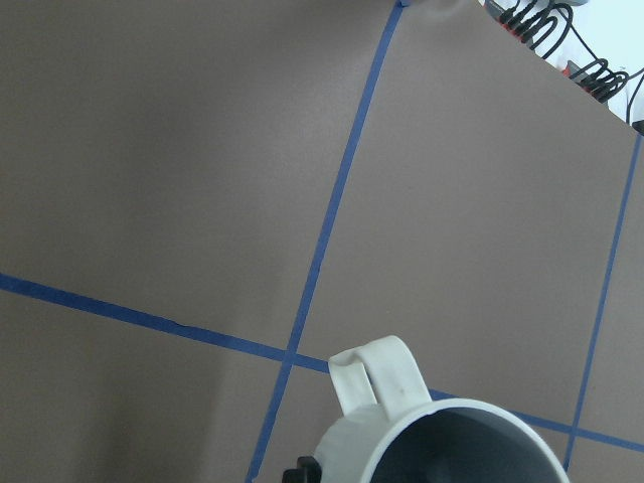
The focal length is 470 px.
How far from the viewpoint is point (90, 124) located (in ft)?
1.096

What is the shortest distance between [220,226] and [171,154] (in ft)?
0.219

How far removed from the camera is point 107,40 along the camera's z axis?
1.113ft

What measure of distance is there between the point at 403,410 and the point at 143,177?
257mm

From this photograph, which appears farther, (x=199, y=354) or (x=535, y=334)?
(x=535, y=334)

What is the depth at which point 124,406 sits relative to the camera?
13.50 inches

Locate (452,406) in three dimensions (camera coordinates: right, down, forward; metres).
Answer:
(0.057, 0.071, 0.207)

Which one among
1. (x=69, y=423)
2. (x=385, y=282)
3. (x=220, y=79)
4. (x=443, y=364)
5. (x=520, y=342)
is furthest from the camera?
(x=520, y=342)

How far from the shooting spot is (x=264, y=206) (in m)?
0.391

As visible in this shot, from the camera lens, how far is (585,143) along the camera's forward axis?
57.5 centimetres

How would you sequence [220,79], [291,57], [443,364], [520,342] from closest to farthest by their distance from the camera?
[220,79] → [291,57] → [443,364] → [520,342]

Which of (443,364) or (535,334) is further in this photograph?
(535,334)

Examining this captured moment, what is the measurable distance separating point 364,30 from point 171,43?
178mm

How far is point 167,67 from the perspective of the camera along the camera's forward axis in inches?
14.08

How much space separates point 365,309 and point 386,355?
22.8 cm

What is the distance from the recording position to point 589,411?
576 millimetres

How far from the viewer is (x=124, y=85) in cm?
34.4

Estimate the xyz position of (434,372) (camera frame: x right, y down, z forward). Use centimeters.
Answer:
(11.2, 12.9, 46.9)

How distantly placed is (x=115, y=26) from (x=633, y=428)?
0.747 m

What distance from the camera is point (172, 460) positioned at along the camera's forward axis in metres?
0.357

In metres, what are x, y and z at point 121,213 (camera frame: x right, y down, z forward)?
(-0.147, -0.022, 0.343)

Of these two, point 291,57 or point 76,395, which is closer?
point 76,395

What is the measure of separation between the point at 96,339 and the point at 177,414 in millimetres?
84
